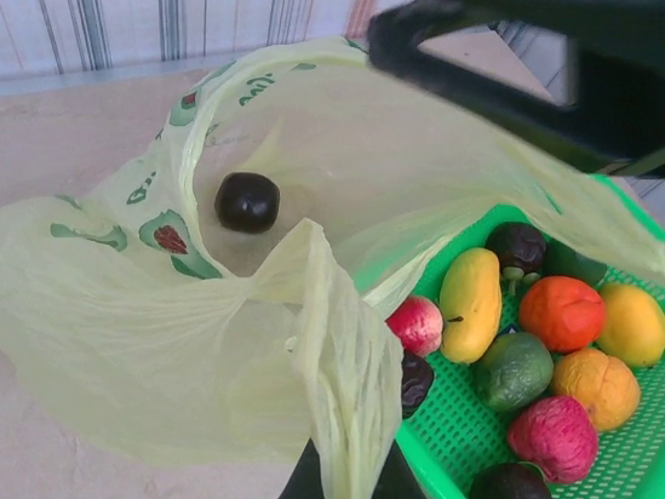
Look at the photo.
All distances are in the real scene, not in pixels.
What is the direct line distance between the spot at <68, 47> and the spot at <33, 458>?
40.6 cm.
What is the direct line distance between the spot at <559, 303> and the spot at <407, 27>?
36.8 cm.
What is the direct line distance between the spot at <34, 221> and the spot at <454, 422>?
37.3 cm.
